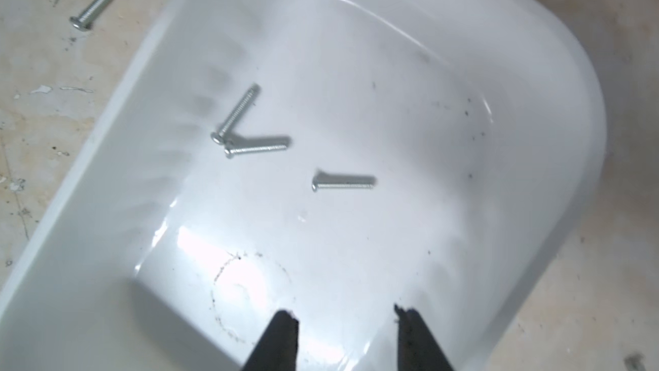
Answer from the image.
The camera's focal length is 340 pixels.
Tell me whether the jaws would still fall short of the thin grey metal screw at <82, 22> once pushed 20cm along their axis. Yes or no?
No
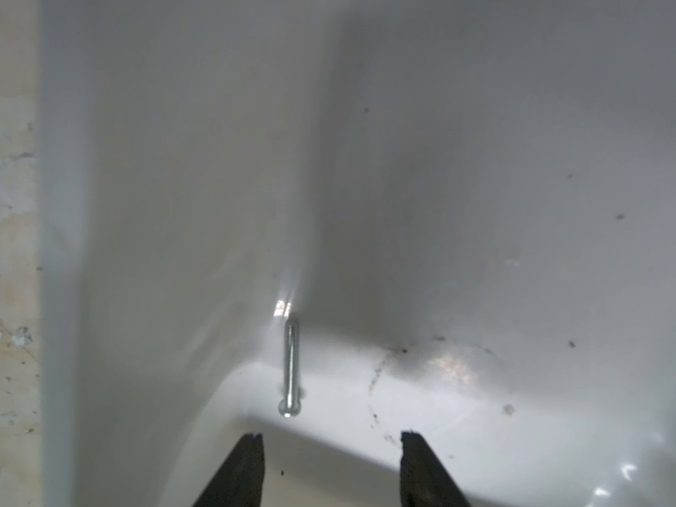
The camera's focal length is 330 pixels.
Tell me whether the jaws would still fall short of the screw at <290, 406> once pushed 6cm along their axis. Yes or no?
No
